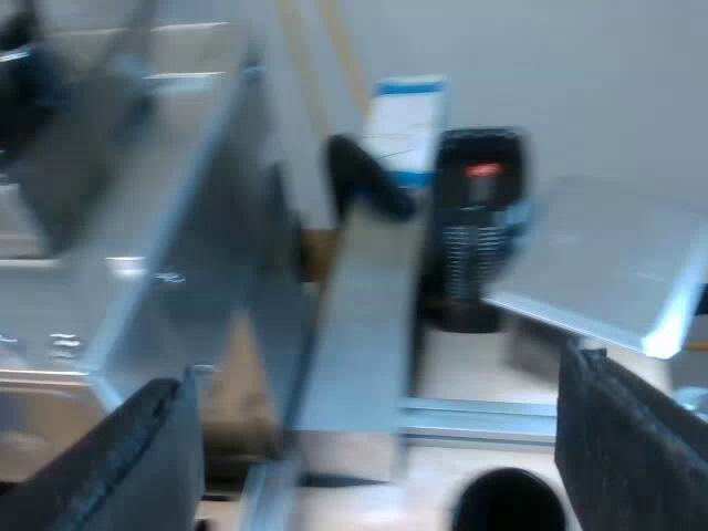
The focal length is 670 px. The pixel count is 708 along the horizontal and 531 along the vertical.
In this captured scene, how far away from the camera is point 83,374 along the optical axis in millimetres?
260

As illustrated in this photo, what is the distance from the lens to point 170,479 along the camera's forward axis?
0.093m

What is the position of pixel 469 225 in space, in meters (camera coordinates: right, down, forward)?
(0.088, -0.044, 0.559)

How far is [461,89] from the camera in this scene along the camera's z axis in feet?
3.088

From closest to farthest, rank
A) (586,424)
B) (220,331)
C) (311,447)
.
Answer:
(586,424), (220,331), (311,447)

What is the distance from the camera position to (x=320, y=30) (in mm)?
909

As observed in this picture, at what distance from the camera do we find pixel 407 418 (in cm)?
56.9

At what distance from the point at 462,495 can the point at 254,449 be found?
16.8cm

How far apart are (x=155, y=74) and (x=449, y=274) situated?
307 mm

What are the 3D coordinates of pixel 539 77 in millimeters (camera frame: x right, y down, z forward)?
(236, -269, 914)

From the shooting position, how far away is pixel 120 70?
0.363 metres

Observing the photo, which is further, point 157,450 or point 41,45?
point 41,45

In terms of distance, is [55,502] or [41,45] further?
[41,45]

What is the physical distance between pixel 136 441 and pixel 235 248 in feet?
1.076

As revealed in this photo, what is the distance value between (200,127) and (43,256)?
4.47 inches

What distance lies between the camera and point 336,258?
641mm

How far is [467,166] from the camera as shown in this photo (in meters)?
0.610
